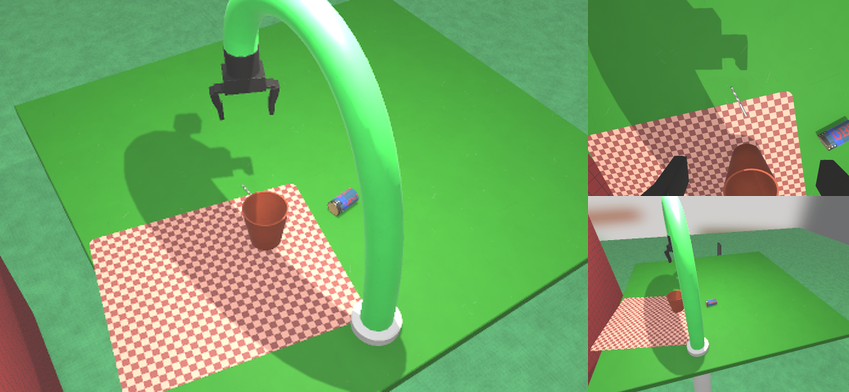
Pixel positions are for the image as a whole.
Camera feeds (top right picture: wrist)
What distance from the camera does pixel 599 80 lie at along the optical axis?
0.323 meters

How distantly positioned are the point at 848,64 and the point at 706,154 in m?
0.321

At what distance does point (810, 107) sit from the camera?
30.0 cm

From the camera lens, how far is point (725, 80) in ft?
0.987

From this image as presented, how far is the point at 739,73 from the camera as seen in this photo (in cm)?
29.5

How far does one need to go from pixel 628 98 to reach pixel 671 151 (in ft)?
0.453

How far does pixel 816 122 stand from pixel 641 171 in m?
0.389

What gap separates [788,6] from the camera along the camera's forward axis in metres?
0.258

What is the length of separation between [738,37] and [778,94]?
12.5 centimetres

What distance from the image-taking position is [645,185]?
385 mm

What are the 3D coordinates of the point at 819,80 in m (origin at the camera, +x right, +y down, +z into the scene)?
(0.186, -0.032, 0.285)

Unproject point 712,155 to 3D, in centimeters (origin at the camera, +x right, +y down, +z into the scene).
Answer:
(-1.1, 12.4, 34.8)

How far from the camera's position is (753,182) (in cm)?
31.3

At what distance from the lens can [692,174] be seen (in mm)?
366

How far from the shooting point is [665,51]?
29.7 cm

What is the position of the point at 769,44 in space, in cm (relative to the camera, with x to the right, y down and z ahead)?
(9.0, -9.1, 27.7)
